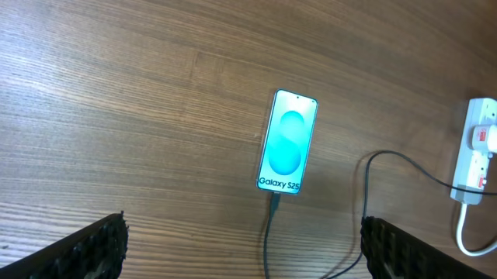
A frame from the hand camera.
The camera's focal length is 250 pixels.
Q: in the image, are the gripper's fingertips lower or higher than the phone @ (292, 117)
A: lower
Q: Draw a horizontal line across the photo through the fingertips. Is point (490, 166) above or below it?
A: above
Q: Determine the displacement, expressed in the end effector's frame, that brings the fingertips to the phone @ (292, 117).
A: right: 2.5 inches, down: 2.4 inches, forward: 10.8 inches
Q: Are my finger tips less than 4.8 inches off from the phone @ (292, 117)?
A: no
